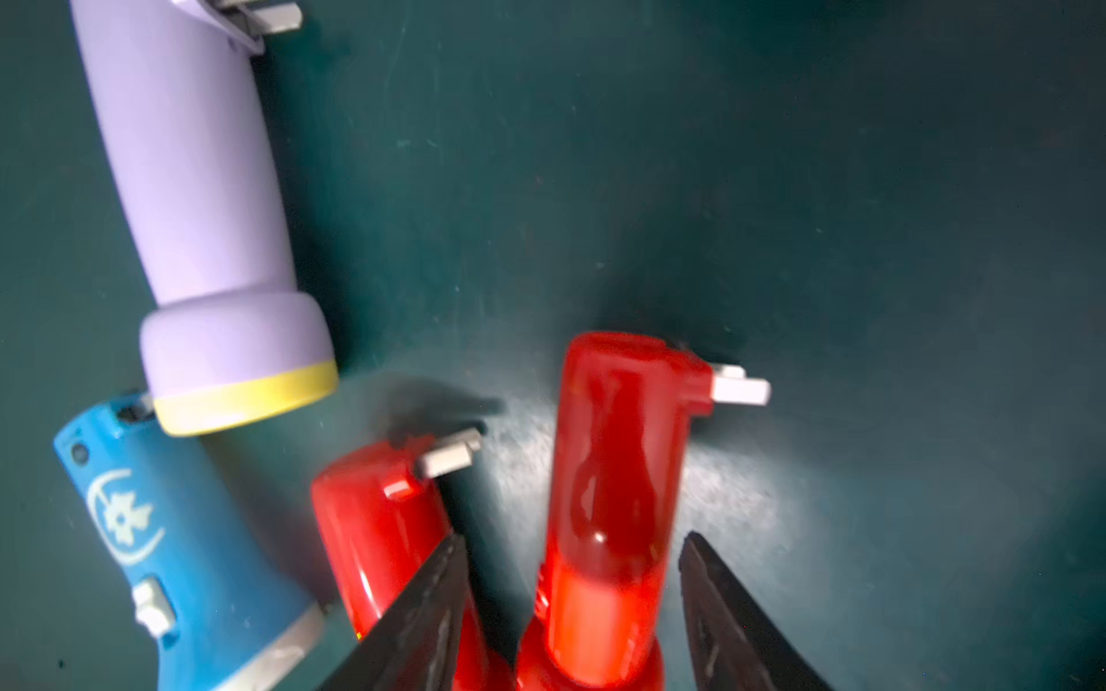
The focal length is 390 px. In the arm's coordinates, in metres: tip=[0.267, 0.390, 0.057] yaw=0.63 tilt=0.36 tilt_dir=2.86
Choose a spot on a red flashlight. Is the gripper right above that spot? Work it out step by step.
Red flashlight: at (617, 454)
Where the gripper would land: (571, 548)
Gap right in the image ~ 0.011 m
Gap up in the image ~ 0.024 m
Image right, in the arm's axes = (cos(yaw), sin(yaw)) = (cos(0.63), sin(0.63)) = (0.808, 0.589)
Image up, in the arm's axes = (-sin(yaw), cos(yaw)) = (-0.589, 0.808)
Move = gap right * image right + gap up * image up = 0.011 * (0.808, 0.589) + 0.024 * (-0.589, 0.808) = (-0.005, 0.026) m
Target = tip + move = (0.267, 0.390) + (-0.005, 0.026) = (0.262, 0.416) m
Distance to move = sqrt((-0.005)**2 + 0.026**2) = 0.026 m
Lined up (within 0.02 m)? 0.026 >= 0.02, so no
